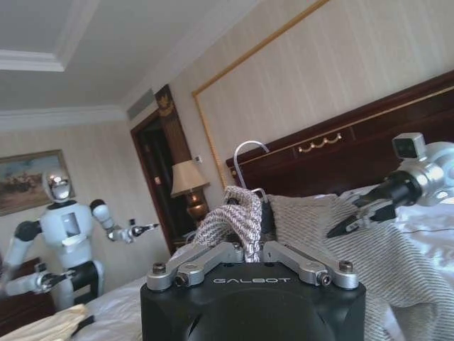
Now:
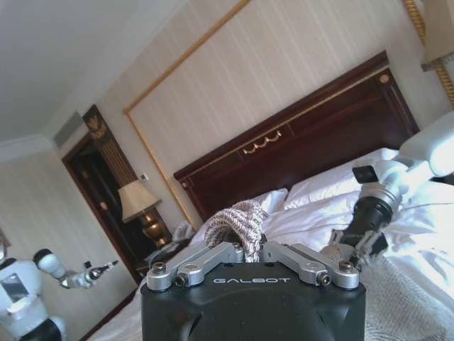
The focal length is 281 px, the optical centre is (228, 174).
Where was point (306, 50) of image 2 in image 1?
[386, 52]
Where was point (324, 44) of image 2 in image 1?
[409, 47]
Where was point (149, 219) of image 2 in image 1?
[194, 199]
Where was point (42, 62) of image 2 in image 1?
[131, 38]
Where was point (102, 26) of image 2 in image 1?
[188, 10]
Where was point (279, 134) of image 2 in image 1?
[339, 137]
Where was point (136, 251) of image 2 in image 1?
[177, 227]
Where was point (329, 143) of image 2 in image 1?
[393, 154]
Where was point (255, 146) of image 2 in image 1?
[312, 146]
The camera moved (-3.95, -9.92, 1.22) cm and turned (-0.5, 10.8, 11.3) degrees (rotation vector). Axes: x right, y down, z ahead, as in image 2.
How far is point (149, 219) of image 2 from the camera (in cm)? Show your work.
Match in image 1: (194, 199)
Lens distortion: small
Without the rotation = (194, 199) rotated by (0.5, -10.8, -11.3) degrees = (144, 209)
Disparity in y = 209 − 219 = -10 px
Pixels from centre = 209 − 174 = 35 px
Depth = (focal length × move down − pixels from centre × move ahead) ÷ disparity = (281 × (-9.92) − 35 × 1.22) ÷ (-10) = (-2787.52 − 42.7) ÷ (-10) = -2830.22 ÷ (-10) = 283.0 cm
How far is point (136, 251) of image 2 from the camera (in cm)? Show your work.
Match in image 1: (177, 227)
Lens distortion: small
Without the rotation = (177, 227) rotated by (0.5, -10.8, -11.3) degrees = (132, 242)
Disparity in y = 242 − 251 = -9 px, too small to triangulate
Depth by eye ≈ 387.9 cm
